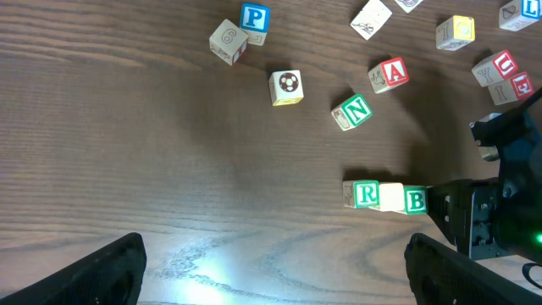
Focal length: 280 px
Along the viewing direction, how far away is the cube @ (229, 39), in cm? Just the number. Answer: 28.9
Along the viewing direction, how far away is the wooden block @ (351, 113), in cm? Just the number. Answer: 30.5
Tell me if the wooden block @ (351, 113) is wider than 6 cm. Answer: No.
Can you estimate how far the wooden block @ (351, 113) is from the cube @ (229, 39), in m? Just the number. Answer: 0.154
